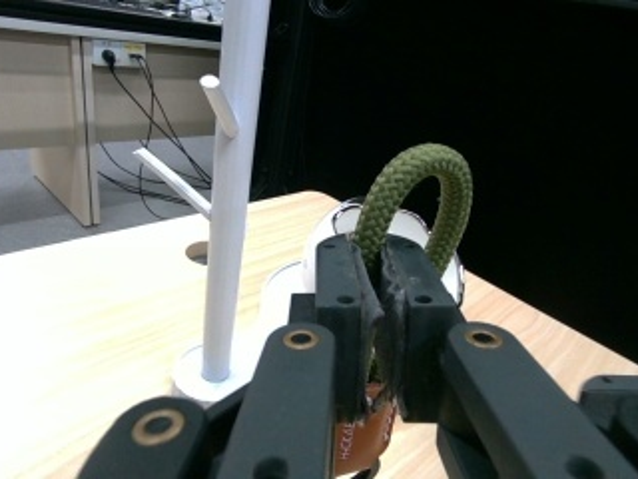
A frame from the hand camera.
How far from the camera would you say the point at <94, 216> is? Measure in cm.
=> 167.0 cm
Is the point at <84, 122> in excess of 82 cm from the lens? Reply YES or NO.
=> YES
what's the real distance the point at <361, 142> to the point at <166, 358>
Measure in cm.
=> 105.9 cm
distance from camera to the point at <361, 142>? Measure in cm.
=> 128.8 cm
